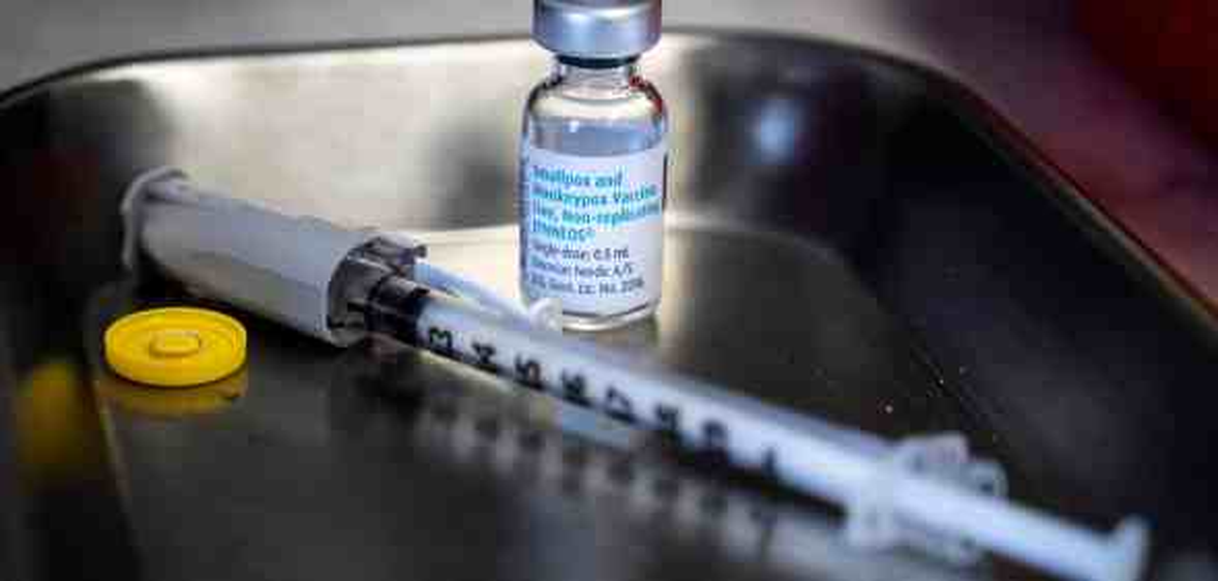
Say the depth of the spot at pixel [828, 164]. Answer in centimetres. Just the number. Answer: 31.0
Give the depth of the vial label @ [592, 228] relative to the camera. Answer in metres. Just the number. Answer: 0.272
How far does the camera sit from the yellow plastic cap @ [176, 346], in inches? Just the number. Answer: 10.7
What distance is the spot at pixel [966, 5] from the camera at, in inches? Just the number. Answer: 13.3
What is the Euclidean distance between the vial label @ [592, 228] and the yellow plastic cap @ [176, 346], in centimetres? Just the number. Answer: 4.7
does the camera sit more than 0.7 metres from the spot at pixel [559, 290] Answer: Nope
